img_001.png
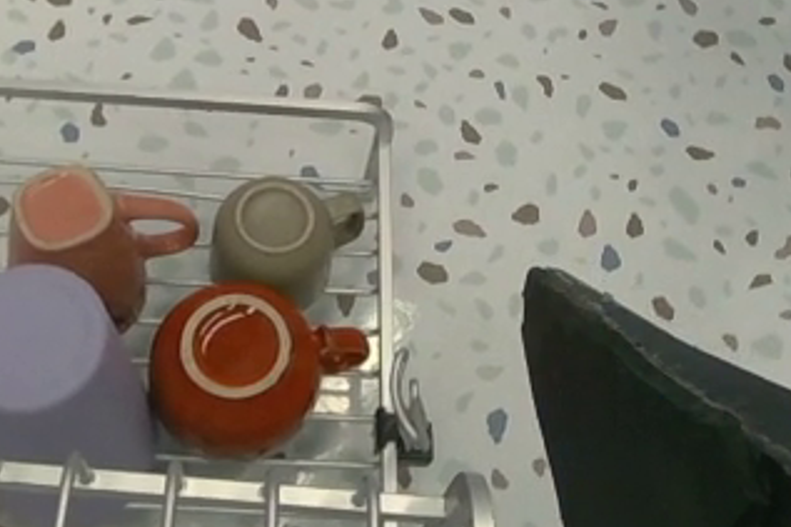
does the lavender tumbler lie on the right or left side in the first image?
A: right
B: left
B
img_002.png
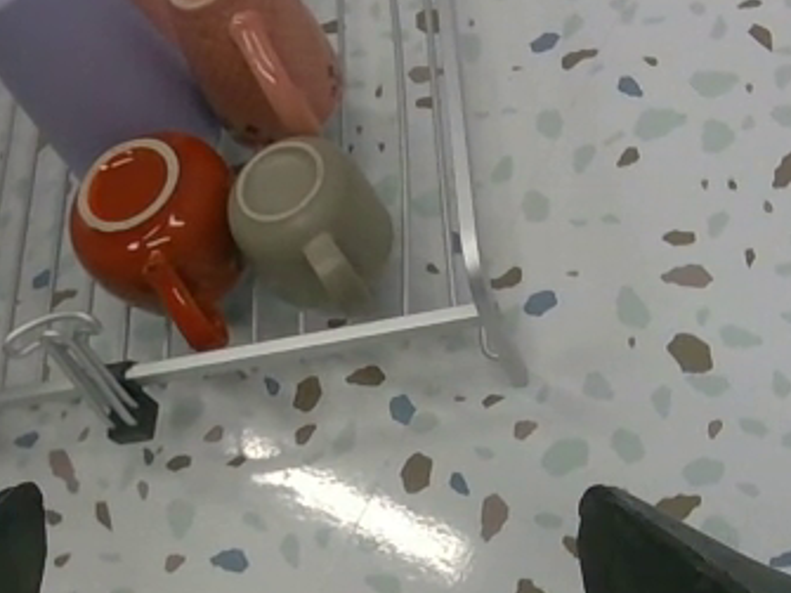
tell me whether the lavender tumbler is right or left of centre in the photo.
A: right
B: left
B
